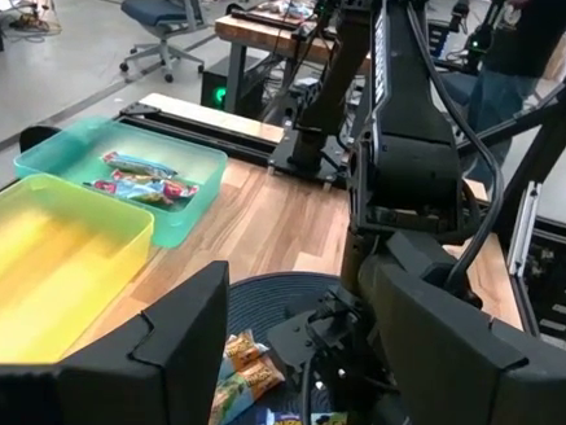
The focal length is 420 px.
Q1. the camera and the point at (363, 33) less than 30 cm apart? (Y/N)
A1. N

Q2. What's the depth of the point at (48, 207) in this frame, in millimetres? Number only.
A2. 586

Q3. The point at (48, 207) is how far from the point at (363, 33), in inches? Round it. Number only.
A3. 19

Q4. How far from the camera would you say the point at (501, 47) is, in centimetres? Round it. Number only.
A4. 186

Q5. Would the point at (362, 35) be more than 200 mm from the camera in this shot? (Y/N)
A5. Y

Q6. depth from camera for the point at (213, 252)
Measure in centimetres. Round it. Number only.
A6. 61

